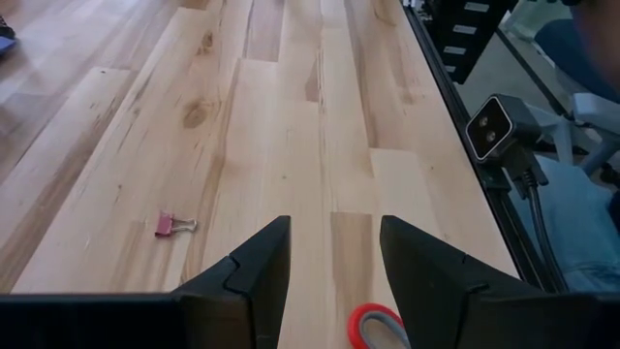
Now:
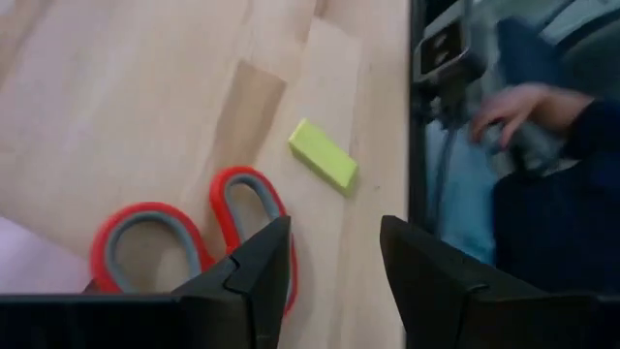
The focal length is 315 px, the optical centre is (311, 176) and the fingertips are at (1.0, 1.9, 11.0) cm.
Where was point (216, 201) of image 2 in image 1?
[356, 342]
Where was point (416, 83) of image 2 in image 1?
[478, 163]
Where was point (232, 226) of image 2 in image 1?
out of view
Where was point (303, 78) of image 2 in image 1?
[382, 203]
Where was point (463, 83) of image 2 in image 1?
[523, 152]
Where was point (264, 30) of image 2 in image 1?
[339, 179]
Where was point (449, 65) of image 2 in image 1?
[503, 140]
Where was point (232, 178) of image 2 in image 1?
[362, 318]
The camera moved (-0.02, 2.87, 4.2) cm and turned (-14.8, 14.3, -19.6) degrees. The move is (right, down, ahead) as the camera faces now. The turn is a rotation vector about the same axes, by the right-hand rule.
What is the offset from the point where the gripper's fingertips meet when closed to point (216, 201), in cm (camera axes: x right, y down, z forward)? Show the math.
In image 1: (356, 342)
Lens distortion: small
With the camera's turn undone = (356, 342) rotated by (14.8, -14.3, 19.6) degrees = (237, 243)
Parallax in y = 243 - 201 = 42 px
Pixels from centre = 243 - 176 = 67 px
Depth = (focal length * move down - pixels from centre * move ahead) / parallax = (315 * 2.87 - 67 * 4.2) / 42 = (904.05 - 281.4) / 42 = 622.65 / 42 = 14.8 cm
Right of the camera = (x - centre x) * depth / focal length = (216 - 311) * 14.8 / 315 = -4.5 cm
Down from the camera = (y - centre y) * depth / focal length = (201 - 176) * 14.8 / 315 = 1.2 cm
From the fingertips = (right, down, depth) - fingertips = (-4.5, 1.2, 14.8) - (1.0, 1.9, 11.0) = (-5.5, -0.7, 3.8) cm
Would closing now pinch that exact spot? no
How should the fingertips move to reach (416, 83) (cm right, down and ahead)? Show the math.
In image 1: (478, 163)
Lens distortion: small
With the camera's turn undone = (478, 163) rotated by (14.8, -14.3, 19.6) degrees = (399, 126)
Parallax in y = 126 - 83 = 43 px
Pixels from centre = 126 - 176 = -50 px
Depth = (focal length * move down - pixels from centre * move ahead) / parallax = (315 * 2.87 - (-50) * 4.2) / 43 = (904.05 - (-210)) / 43 = 1114.05 / 43 = 25.9 cm
Right of the camera = (x - centre x) * depth / focal length = (416 - 311) * 25.9 / 315 = 8.6 cm
Down from the camera = (y - centre y) * depth / focal length = (83 - 176) * 25.9 / 315 = -7.6 cm
From the fingertips = (right, down, depth) - fingertips = (8.6, -7.6, 25.9) - (1.0, 1.9, 11.0) = (7.6, -9.5, 14.9) cm
Would closing now pinch that exact spot? no
